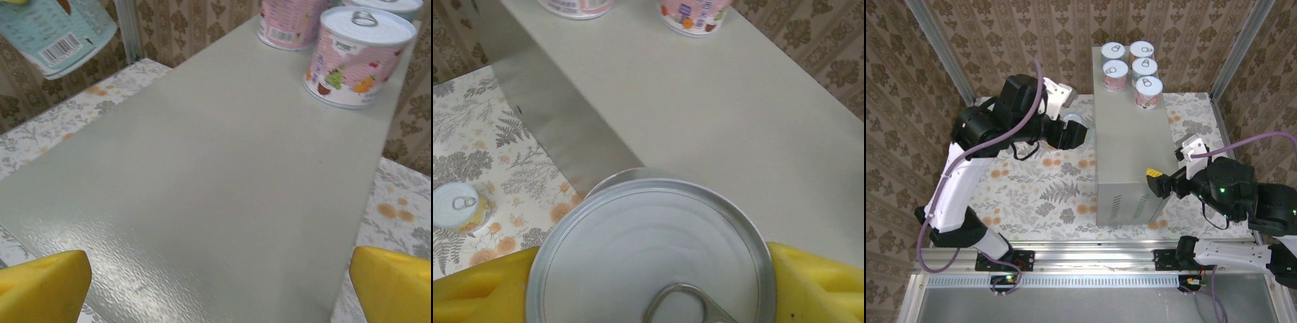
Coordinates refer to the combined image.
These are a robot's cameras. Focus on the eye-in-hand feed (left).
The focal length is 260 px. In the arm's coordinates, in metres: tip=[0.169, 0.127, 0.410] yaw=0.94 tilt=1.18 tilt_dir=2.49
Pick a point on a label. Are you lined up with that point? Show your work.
Label: pixel (57, 30)
Going straight down, the gripper lands at: (216, 299)
Offset right in the image: about -0.111 m
Offset up in the image: about 0.153 m
Image right, in the arm's axes = (cos(yaw), sin(yaw)) = (cos(0.94), sin(0.94)) = (0.590, 0.808)
Image up, in the arm's axes = (-sin(yaw), cos(yaw)) = (-0.808, 0.590)
Move = offset right * image right + offset up * image up = -0.111 * (0.590, 0.808) + 0.153 * (-0.808, 0.590) = (-0.189, 0.001) m
Target = tip + move = (0.169, 0.127) + (-0.189, 0.001) = (-0.020, 0.128) m
Length of the move = sqrt((-0.189)^2 + 0.001^2) = 0.189 m
Lined up (within 0.02 m)? 0.189 >= 0.02, so no
